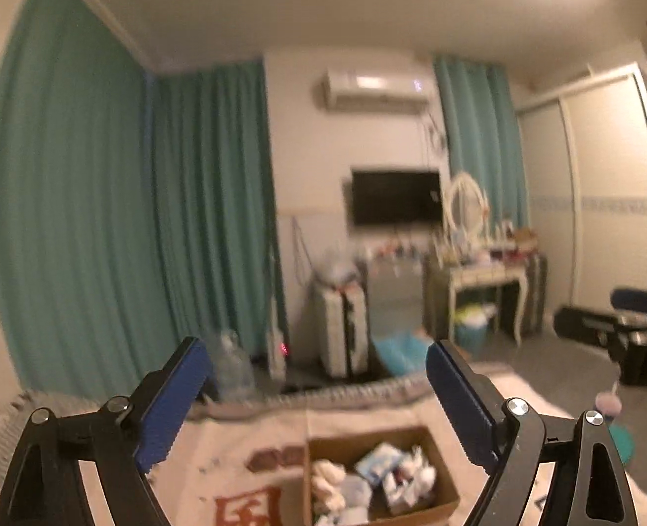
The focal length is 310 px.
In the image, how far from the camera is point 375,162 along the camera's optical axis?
7.221 feet

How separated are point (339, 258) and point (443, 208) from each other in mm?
940

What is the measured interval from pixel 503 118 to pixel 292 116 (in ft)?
6.206

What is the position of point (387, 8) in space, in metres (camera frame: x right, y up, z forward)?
(0.447, 1.712, 1.492)

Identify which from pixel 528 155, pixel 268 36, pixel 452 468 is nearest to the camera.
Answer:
pixel 452 468

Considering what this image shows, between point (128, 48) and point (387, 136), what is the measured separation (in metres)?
2.071

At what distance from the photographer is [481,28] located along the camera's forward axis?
62.45 inches

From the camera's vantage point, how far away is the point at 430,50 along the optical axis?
2052 mm

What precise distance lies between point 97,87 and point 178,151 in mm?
933

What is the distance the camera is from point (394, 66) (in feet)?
7.009

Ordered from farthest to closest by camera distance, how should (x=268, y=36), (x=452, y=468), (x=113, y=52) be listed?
(x=268, y=36)
(x=113, y=52)
(x=452, y=468)

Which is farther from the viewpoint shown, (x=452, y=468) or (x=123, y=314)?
(x=123, y=314)

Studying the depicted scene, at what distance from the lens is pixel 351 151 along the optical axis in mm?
2174

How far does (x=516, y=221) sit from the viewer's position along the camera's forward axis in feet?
7.717

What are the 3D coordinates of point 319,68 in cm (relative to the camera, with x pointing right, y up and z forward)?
(-1.8, 153.7, 206.6)

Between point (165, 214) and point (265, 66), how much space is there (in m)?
1.402

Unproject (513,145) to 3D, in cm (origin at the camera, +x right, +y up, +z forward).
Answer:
(174.4, 105.8, 224.3)

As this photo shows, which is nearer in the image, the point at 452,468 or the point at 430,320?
the point at 452,468

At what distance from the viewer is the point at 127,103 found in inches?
59.80

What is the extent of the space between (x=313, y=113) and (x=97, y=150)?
1540mm

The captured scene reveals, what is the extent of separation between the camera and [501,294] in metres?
2.307

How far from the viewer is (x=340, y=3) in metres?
1.443

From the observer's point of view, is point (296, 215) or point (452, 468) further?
point (296, 215)
